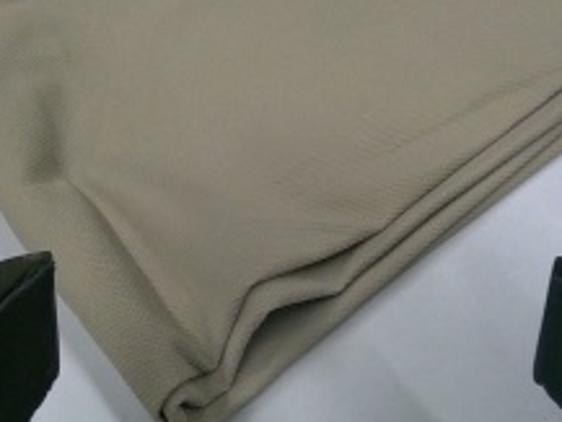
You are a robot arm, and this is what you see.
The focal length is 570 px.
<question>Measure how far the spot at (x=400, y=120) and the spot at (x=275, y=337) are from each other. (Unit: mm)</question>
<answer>~81 mm</answer>
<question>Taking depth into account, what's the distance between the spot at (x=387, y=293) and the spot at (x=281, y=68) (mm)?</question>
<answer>~92 mm</answer>
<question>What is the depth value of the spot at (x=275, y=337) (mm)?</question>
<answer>~136 mm</answer>
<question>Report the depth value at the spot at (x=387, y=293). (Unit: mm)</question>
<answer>~145 mm</answer>
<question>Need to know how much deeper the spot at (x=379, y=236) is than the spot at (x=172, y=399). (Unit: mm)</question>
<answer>~31 mm</answer>
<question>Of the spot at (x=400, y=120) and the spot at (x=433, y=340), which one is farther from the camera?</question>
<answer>the spot at (x=400, y=120)</answer>
